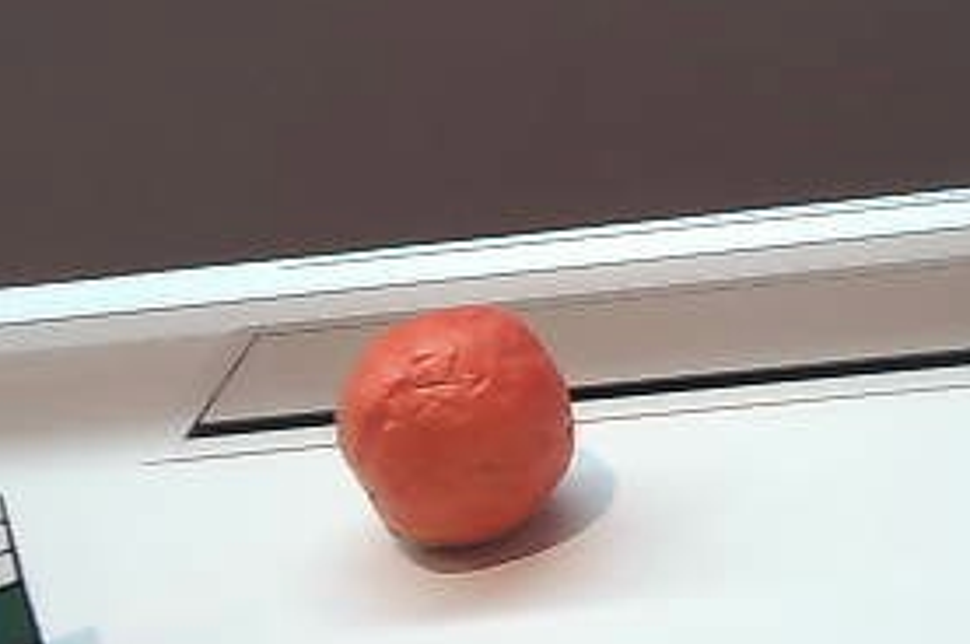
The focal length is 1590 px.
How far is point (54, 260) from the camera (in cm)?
70.7
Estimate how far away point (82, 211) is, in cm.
69.8
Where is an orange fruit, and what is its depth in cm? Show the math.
Position in the image: (453, 421)
Edge pixels: (407, 322), (510, 529)
Apparent size = √((510 − 407)² + (529 − 322)²) = 231 px
Physical size ≈ 7.1 cm
Depth = focal length × physical size ÷ apparent size = 1590 × 7.1 ÷ 231 = 48.9 cm
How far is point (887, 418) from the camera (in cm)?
54.2
